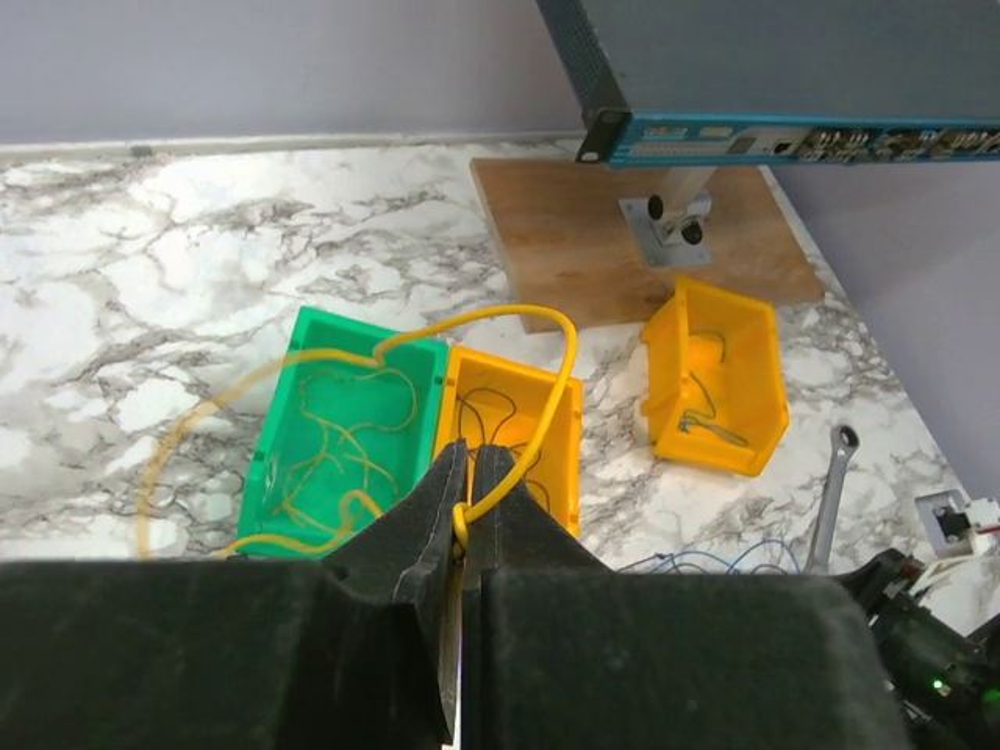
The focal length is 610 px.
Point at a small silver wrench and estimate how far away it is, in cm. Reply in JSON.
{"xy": [846, 441], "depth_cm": 70.8}
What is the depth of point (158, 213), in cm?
55.0
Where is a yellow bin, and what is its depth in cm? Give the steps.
Pixel: (716, 405)
Edge pixels: (715, 288), (715, 467)
Span in pixels = 467 - 288 = 179 px
Real span ≈ 18.5 cm
Depth = focal length × real span / span in pixels = 610 × 18.5 / 179 = 63.0 cm
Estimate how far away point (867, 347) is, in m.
0.802
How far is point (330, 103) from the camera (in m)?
0.622
